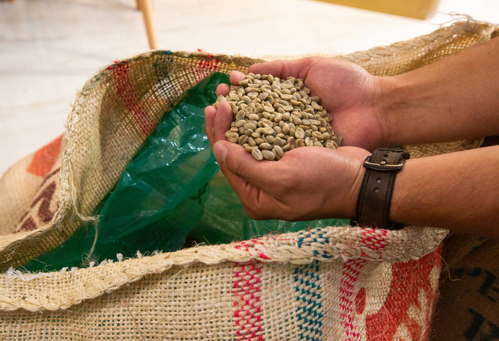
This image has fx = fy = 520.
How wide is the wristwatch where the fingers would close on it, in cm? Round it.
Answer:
About 3 cm, judging by the image.
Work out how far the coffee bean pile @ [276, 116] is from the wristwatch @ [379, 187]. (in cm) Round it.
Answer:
I get 15 cm.
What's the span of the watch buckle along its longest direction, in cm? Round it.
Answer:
Approximately 4 cm.
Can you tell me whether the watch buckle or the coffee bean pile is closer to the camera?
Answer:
The watch buckle, it seems.
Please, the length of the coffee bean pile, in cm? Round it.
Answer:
It's about 14 cm long.
